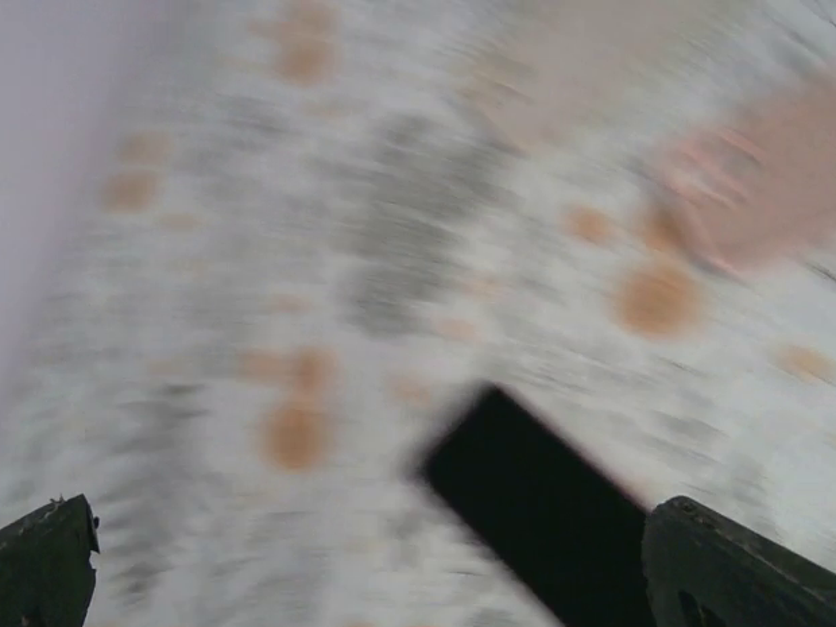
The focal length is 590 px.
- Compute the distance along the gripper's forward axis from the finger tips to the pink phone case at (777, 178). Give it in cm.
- 21.9 centimeters.
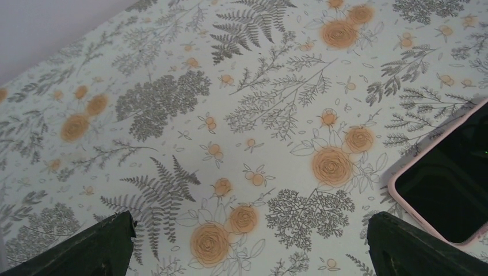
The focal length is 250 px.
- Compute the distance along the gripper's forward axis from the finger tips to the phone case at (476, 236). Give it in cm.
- 8.3 centimeters.
